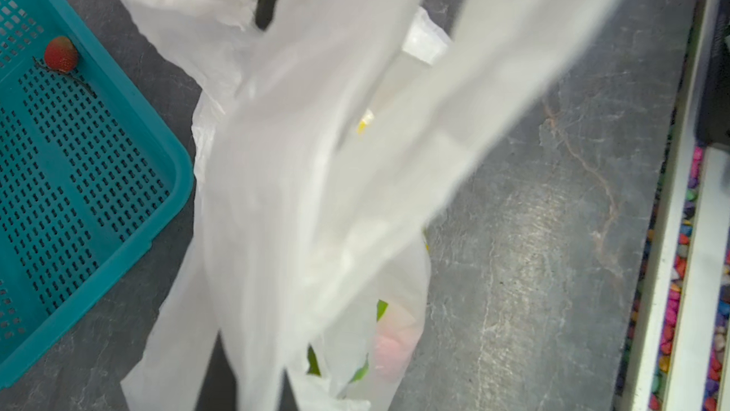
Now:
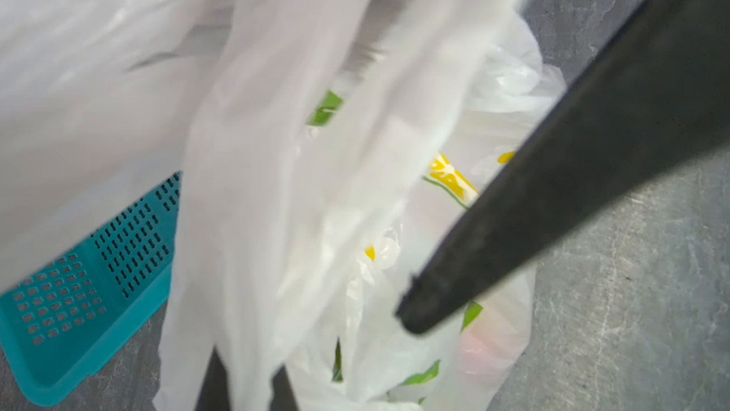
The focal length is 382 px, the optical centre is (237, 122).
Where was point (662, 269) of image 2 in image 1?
[526, 273]
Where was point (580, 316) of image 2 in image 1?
[466, 317]
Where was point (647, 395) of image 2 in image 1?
[517, 384]
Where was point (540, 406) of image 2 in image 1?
[435, 401]
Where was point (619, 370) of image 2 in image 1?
[496, 363]
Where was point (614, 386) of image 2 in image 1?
[492, 378]
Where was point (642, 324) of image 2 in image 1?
[512, 322]
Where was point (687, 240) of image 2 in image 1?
[543, 249]
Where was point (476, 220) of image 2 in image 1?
moved
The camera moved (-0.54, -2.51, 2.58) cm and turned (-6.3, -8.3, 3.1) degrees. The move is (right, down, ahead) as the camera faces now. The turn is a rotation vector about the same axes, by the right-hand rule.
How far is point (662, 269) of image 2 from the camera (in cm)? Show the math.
Match in image 1: (526, 273)
Lens distortion: small, but non-square pixels can throw off triangulation
Depth by eye ≈ 26.7 cm
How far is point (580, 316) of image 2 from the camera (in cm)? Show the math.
Match in image 1: (466, 317)
Lens distortion: small, but non-square pixels can throw off triangulation
Depth by eye ≈ 27.7 cm
